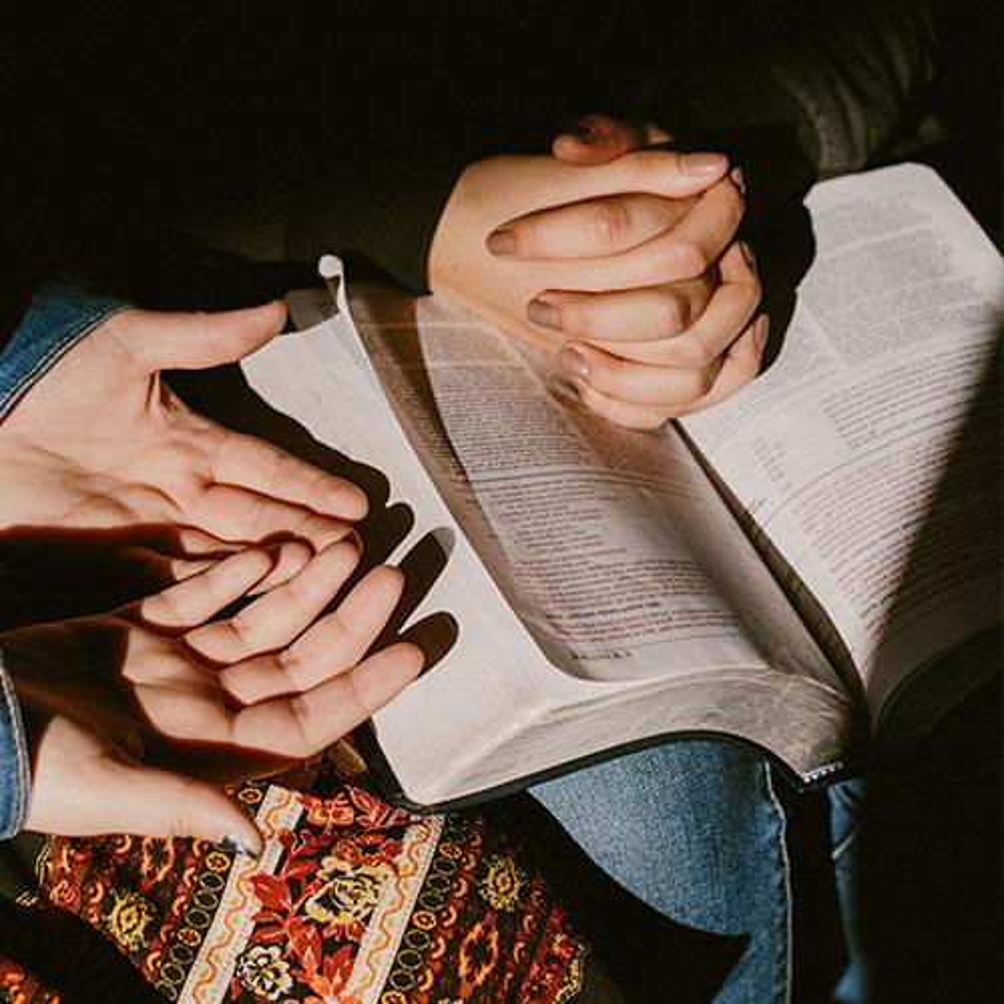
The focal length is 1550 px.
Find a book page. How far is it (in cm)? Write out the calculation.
Pixel: (579, 509)
Opposite edges: (354, 300), (832, 681)
Span in the image = √((832 − 354)² + (681 − 300)²) = 611 px
Physical span ≈ 22.0 cm
Distance = focal length × physical span ÷ span in the image = 1550 × 22.0 ÷ 611 = 55.8 cm
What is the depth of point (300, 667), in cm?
51.4
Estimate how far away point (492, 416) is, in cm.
57.9
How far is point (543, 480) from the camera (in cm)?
55.9
